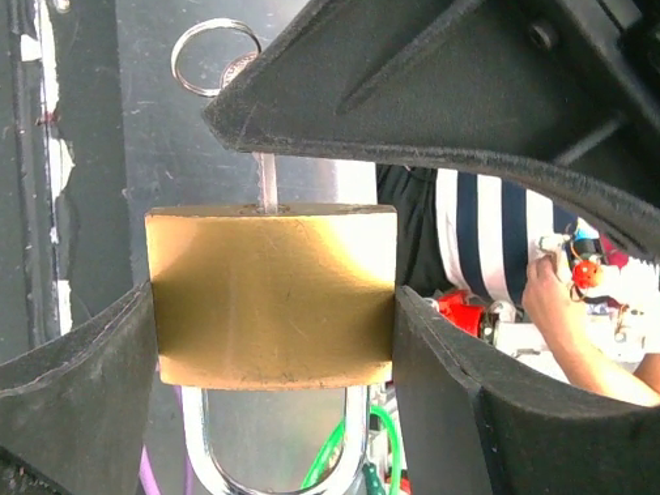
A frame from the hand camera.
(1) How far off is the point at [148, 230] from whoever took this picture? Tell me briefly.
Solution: The camera is separated from the point at [148, 230] by 132mm.
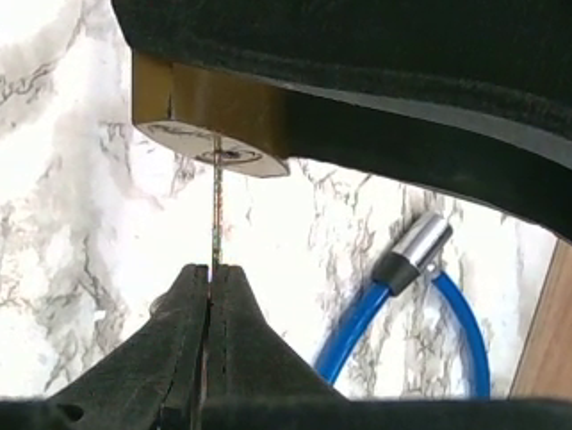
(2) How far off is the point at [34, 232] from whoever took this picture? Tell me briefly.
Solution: The camera is separated from the point at [34, 232] by 350mm.
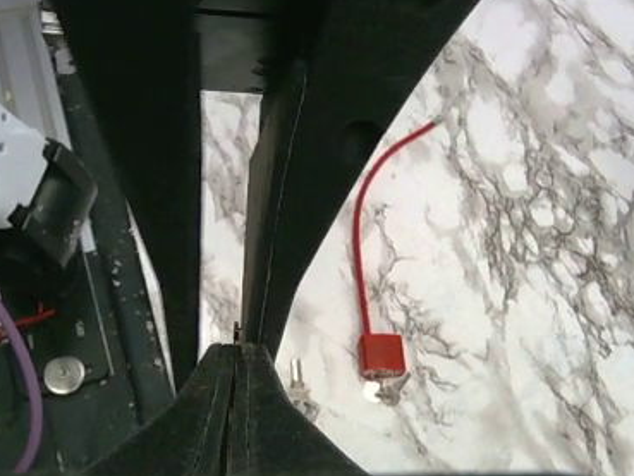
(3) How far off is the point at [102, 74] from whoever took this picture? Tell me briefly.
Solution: The camera is separated from the point at [102, 74] by 101mm.
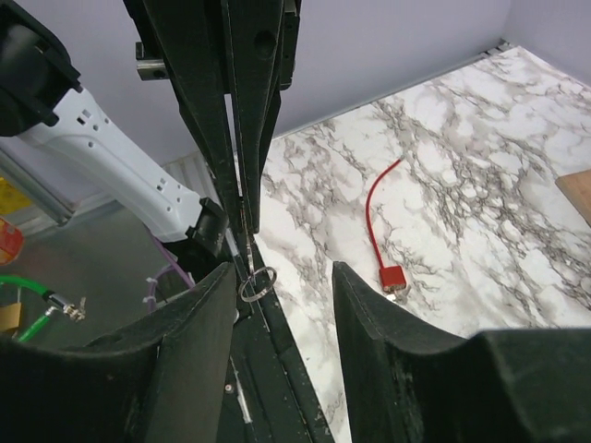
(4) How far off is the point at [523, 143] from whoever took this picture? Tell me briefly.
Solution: The camera is separated from the point at [523, 143] by 643mm.
